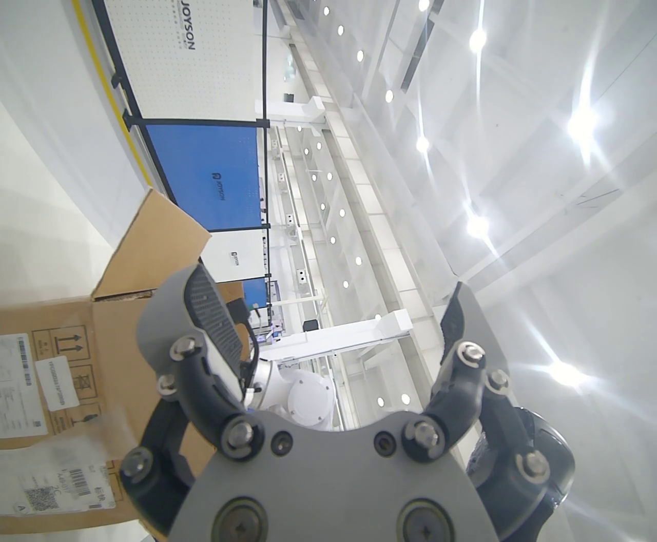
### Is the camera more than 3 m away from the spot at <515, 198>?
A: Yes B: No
A: Yes

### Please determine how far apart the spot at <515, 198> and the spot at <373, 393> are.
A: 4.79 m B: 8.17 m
B: 8.17 m

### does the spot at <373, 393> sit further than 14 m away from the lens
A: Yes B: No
B: No

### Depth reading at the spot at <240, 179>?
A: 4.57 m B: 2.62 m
B: 2.62 m

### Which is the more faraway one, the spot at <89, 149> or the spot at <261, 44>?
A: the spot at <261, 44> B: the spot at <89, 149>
A: the spot at <261, 44>

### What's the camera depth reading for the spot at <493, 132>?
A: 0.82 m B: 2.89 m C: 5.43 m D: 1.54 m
C: 5.43 m

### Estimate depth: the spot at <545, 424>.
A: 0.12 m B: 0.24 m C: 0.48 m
C: 0.48 m

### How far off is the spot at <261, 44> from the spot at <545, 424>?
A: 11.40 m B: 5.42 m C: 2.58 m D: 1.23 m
C: 2.58 m

